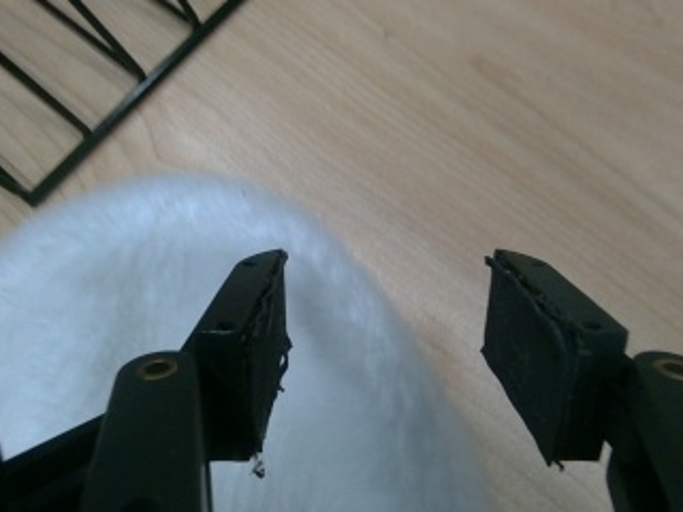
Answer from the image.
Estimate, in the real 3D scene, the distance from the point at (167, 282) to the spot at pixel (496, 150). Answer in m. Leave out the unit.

0.129

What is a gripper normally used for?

A gripper is used to grasp and hold objects so they can be moved.

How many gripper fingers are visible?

Two gripper fingers are visible.

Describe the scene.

Two black gripper fingers reach in from the bottom of the view, spread apart over a light wood-grain surface. A fuzzy white item with a rounded edge lies at the lower left. Part of a dark wire frame is visible in the upper left corner.

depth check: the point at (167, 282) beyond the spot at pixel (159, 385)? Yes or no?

Yes.

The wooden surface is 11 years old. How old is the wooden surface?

11 years old.

